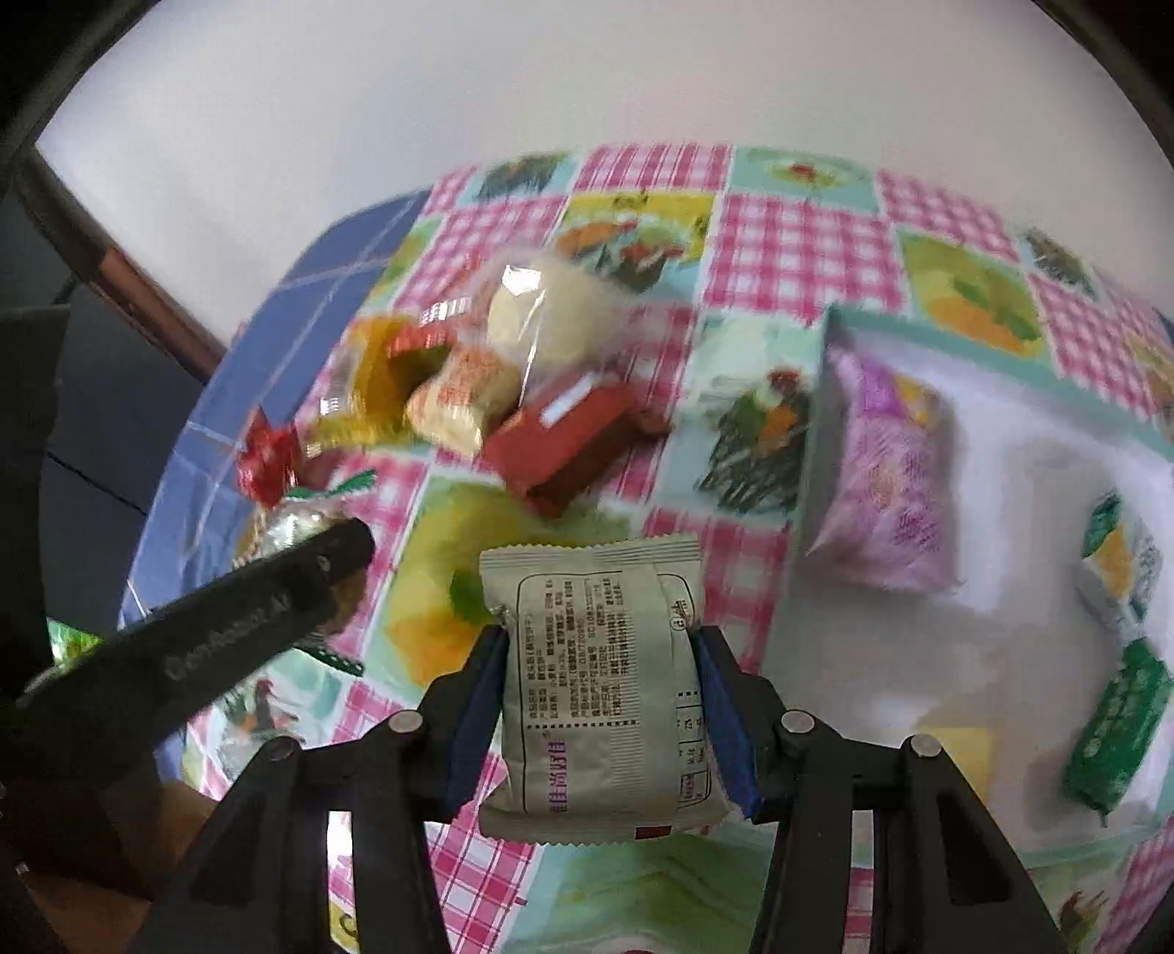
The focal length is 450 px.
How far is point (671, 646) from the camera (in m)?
0.108
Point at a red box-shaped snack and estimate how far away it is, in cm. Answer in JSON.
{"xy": [585, 419], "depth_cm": 19.2}
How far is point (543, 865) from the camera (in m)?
0.143
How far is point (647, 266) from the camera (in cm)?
25.0
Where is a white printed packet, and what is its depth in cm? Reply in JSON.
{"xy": [605, 750], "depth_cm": 9.7}
